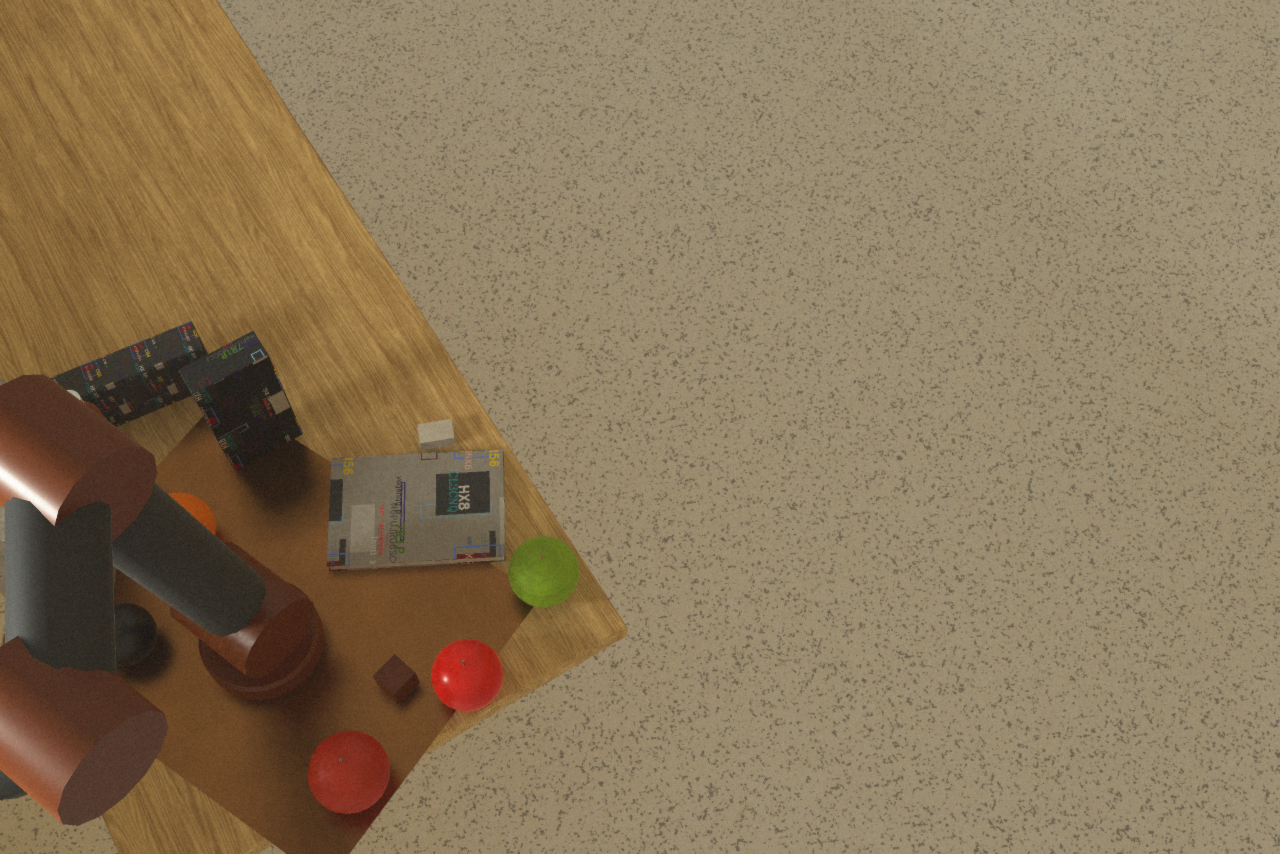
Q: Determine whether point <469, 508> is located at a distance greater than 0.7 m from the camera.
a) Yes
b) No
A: a
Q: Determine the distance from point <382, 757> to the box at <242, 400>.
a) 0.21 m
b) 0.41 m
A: b
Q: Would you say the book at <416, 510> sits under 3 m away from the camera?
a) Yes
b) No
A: a
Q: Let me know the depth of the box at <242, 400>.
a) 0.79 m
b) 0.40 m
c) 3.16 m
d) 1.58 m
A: d
